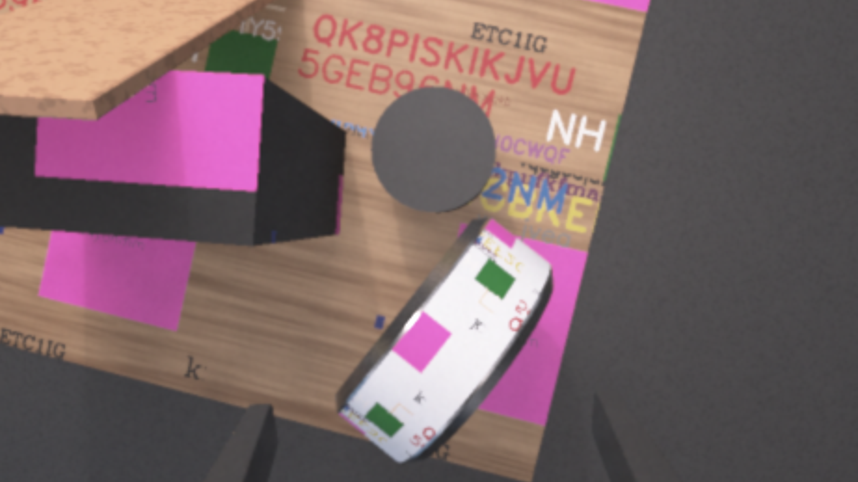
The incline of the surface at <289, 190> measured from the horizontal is 90 degrees.
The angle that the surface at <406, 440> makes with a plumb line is 52 degrees.
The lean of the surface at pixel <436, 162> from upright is 90 degrees.
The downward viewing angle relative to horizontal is 85 degrees.
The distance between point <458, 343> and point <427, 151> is 79 mm.
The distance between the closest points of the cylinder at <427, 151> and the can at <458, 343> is 7 mm.
